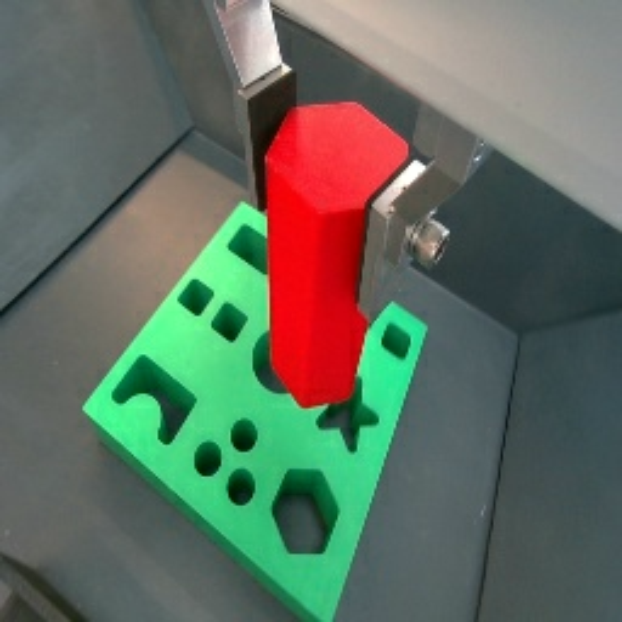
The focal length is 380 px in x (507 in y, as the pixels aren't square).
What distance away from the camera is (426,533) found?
1.133ft

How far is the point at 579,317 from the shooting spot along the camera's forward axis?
420 millimetres

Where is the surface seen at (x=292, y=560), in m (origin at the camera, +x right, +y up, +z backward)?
(-0.008, -0.137, -0.276)

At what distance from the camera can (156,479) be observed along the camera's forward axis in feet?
0.974

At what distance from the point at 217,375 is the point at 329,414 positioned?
11.7 cm

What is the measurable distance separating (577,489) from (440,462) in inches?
4.42

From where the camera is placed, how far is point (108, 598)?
29.2 centimetres

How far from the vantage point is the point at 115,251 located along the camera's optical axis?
0.437m

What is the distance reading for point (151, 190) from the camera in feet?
1.595

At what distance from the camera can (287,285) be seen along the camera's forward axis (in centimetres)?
15.2

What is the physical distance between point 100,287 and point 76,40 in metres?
0.230

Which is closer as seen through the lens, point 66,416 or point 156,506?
point 156,506

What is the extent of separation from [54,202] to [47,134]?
5.8cm

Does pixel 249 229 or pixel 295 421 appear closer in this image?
pixel 295 421

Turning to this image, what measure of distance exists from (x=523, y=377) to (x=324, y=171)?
1.278ft

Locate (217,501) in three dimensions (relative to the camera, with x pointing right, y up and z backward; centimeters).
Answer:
(-6.6, -10.9, -28.7)

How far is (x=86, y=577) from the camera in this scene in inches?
11.66

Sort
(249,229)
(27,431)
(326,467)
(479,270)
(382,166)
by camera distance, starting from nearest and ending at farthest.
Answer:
(382,166) → (326,467) → (27,431) → (249,229) → (479,270)

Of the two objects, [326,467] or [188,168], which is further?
[188,168]

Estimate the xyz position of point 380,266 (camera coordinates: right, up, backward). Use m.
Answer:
(0.025, 0.011, -0.126)

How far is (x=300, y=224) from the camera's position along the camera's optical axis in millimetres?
129

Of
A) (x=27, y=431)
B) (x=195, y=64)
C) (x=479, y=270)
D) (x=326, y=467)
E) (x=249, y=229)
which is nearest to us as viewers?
(x=326, y=467)
